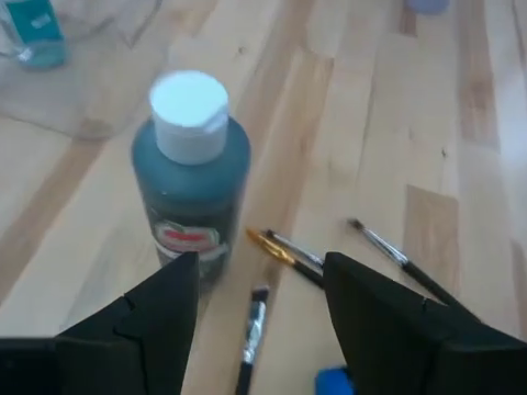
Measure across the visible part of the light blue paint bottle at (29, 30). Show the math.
True span: about 4.4 cm
Edge pixels: (11, 39), (56, 18)
Apparent span = sqrt((56 - 11)^2 + (39 - 18)^2) = 50 px
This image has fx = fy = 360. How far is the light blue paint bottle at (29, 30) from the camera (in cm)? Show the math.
Depth = focal length * true span / apparent span = 360 * 4.4 / 50 = 31.7 cm
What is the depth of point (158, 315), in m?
0.066
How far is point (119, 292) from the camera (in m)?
0.249
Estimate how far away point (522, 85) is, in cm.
40.2
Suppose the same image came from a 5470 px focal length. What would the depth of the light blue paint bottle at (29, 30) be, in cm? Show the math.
Depth = focal length * true span / apparent span = 5470 * 4.4 / 50 = 481.4 cm
